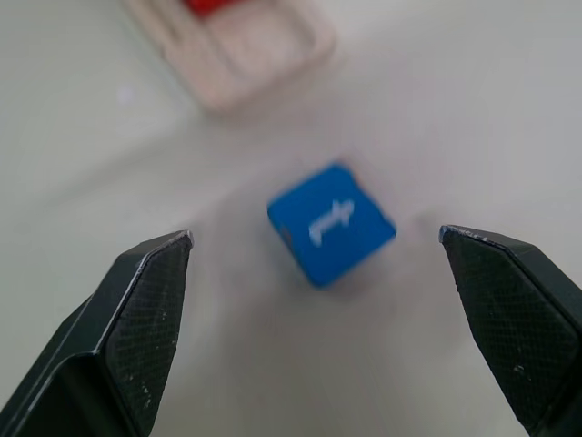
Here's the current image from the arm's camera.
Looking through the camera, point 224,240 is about 4 inches away.
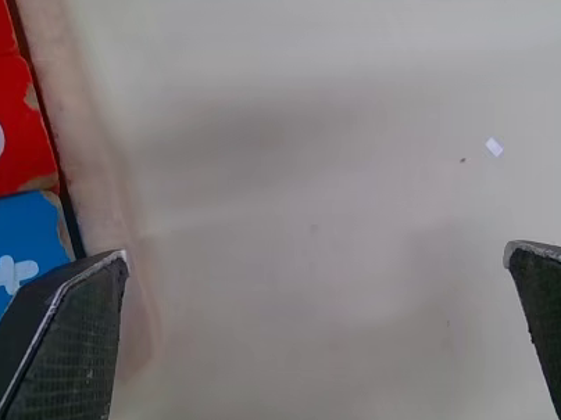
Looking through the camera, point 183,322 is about 4 inches away.
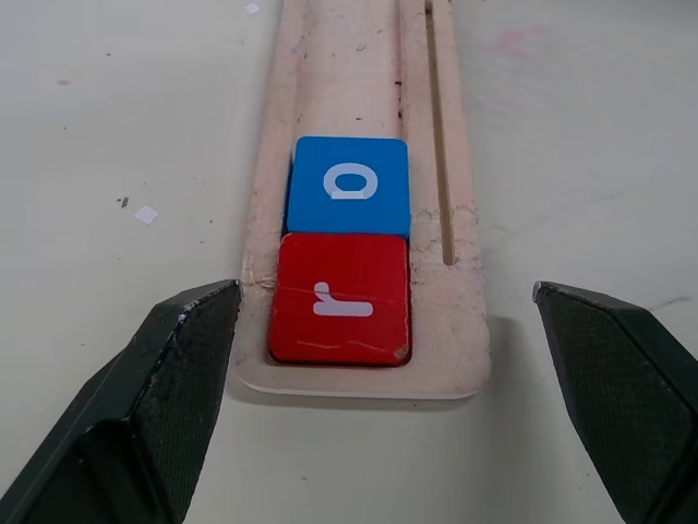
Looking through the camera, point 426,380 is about 4 inches away.
